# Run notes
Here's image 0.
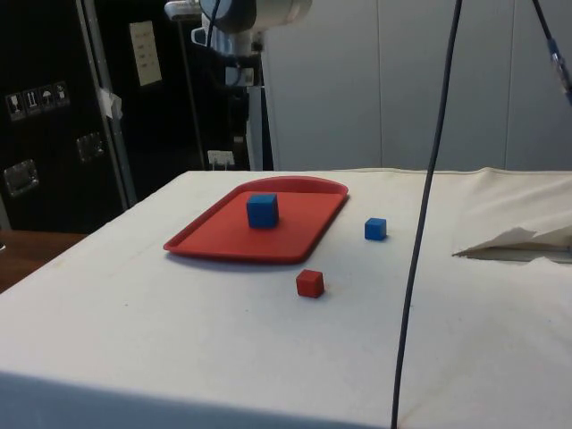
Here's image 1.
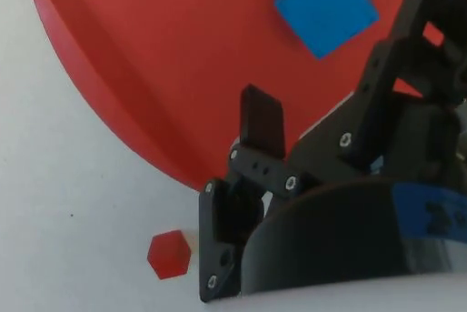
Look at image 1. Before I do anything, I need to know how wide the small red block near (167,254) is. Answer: Around 4 cm.
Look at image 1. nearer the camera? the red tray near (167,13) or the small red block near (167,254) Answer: The red tray.
